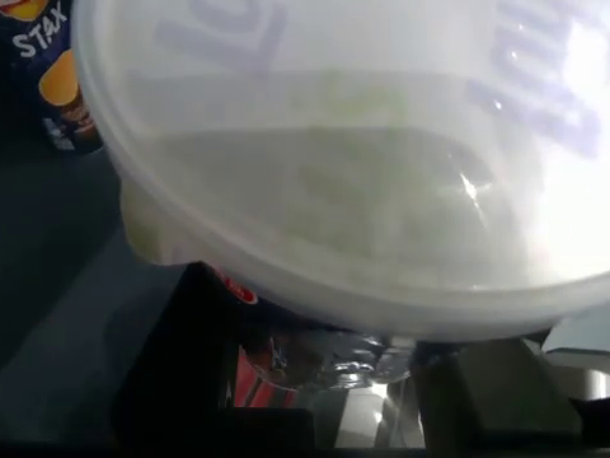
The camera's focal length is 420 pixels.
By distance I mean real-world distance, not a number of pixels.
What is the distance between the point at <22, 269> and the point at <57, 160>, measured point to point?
about 11 cm
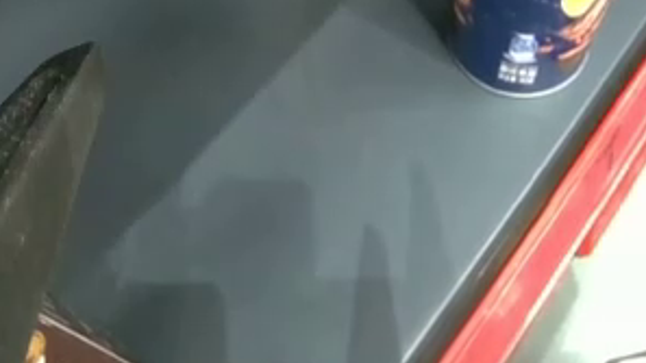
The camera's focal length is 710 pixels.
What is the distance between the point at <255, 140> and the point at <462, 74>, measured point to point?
about 10 cm
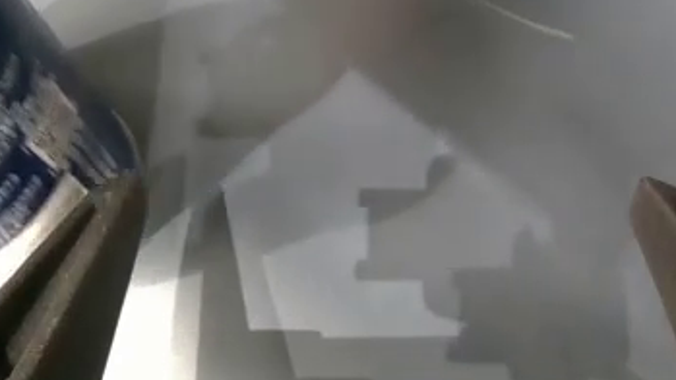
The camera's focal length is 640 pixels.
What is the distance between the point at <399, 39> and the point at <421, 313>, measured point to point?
about 9 cm
